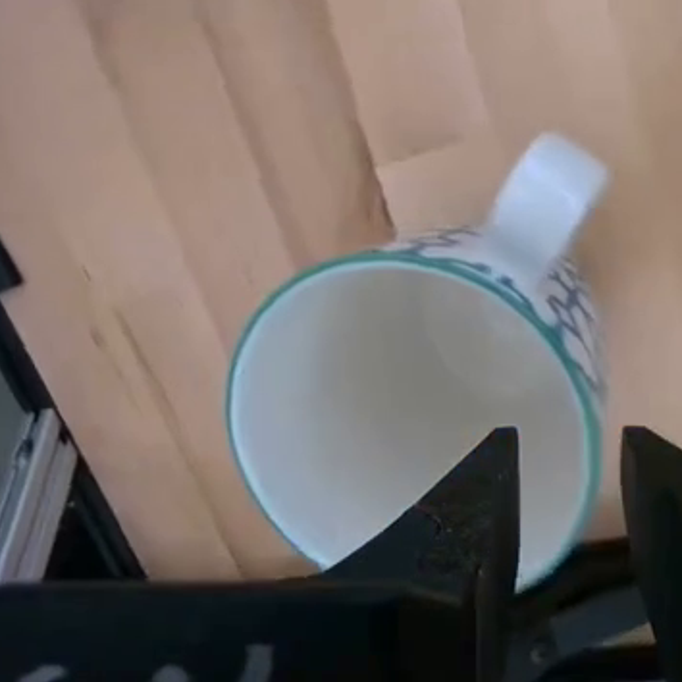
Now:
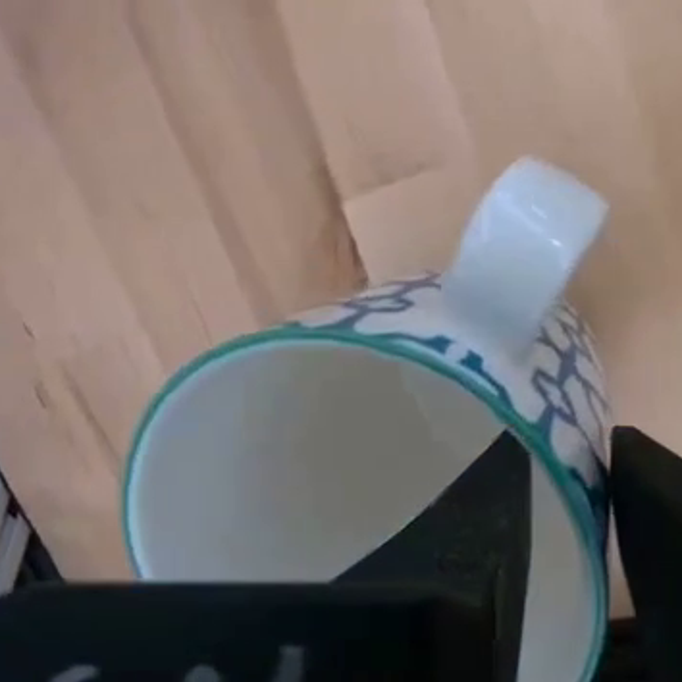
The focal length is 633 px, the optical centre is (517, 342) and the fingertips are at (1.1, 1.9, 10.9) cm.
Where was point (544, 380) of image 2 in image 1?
[556, 303]
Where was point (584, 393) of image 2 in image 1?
[586, 321]
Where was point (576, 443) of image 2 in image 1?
[581, 351]
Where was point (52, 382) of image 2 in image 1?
[107, 323]
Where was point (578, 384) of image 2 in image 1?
[581, 313]
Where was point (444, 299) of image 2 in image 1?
[480, 239]
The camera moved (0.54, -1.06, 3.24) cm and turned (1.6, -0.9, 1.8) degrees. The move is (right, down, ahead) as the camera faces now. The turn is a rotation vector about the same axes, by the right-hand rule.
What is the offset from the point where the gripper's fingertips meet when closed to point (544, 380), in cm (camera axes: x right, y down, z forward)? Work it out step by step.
Same point in image 1: (556, 303)
Lens distortion: small
Without the rotation = (556, 303) rotated by (-1.6, 0.9, -1.8) degrees = (565, 319)
Shift in y = 319 − 380 = -61 px
Pixels from centre = 319 − 342 = -23 px
Depth = (focal length × move down − pixels from centre × move ahead) / shift = (633 × (-1.06) − (-23) × 3.24) / (-61) = (-670.98 − (-74.52)) / (-61) = -596.46 / (-61) = 9.8 cm
Right of the camera = (x − centre x) × depth / focal length = (544 − 517) × 9.8 / 633 = 0.4 cm
Down from the camera = (y − centre y) × depth / focal length = (380 − 342) × 9.8 / 633 = 0.6 cm
From the fingertips = (right, down, depth) − fingertips = (0.4, 0.6, 9.8) − (1.1, 1.9, 10.9) = (-0.7, -1.3, -1.1) cm
Between the fingers? maybe
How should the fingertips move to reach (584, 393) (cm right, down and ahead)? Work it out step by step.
Same point in image 1: (586, 321)
Lens distortion: small
Without the rotation = (586, 321) rotated by (-1.6, 0.9, -1.8) degrees = (596, 336)
Shift in y = 336 − 393 = -57 px
Pixels from centre = 336 − 342 = -6 px
Depth = (focal length × move down − pixels from centre × move ahead) / shift = (633 × (-1.06) − (-6) × 3.24) / (-57) = (-670.98 − (-19.44)) / (-57) = -651.54 / (-57) = 11.4 cm
Right of the camera = (x − centre x) × depth / focal length = (584 − 517) × 11.4 / 633 = 1.2 cm
Down from the camera = (y − centre y) × depth / focal length = (393 − 342) × 11.4 / 633 = 0.9 cm
From the fingertips = (right, down, depth) − fingertips = (1.2, 0.9, 11.4) − (1.1, 1.9, 10.9) = (0.1, -1.0, 0.5) cm
Between the fingers? maybe
